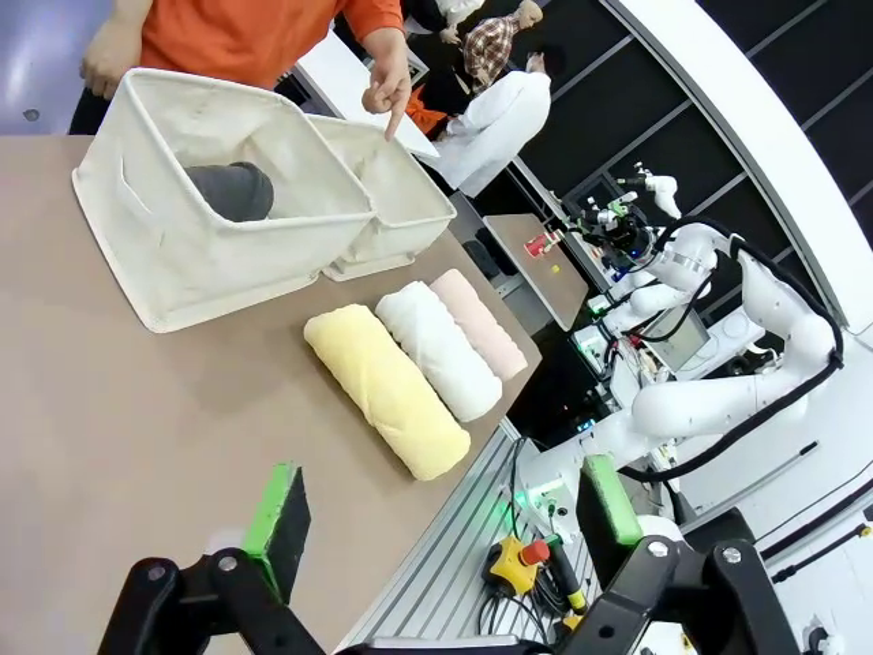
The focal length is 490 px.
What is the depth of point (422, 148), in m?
1.48
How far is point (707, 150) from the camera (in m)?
3.70
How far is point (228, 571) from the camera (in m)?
0.09
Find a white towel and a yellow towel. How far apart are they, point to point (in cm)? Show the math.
White towel: pixel (413, 313), depth ≈ 66.7 cm
Yellow towel: pixel (386, 385), depth ≈ 52.9 cm
Difference across the image ≈ 8.7 cm
Depth difference = 66.7 − 52.9 = 13.8 cm
Straight-line distance = √(difference across the image² + depth difference²) = √(8.7² + 13.8²) = 16.3 cm
